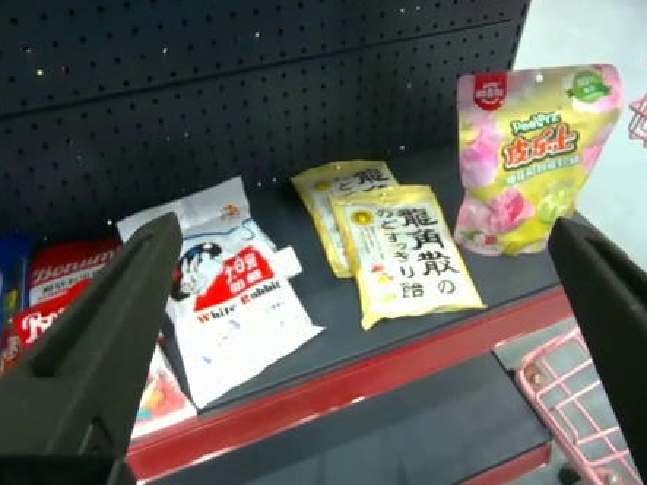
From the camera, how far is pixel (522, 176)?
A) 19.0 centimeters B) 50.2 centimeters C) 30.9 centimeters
B

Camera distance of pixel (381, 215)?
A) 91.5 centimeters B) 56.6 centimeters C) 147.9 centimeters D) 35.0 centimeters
B

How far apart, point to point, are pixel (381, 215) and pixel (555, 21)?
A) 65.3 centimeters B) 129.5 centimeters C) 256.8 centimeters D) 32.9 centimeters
C

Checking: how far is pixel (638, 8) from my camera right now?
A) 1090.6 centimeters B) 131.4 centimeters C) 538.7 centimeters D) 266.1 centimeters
D

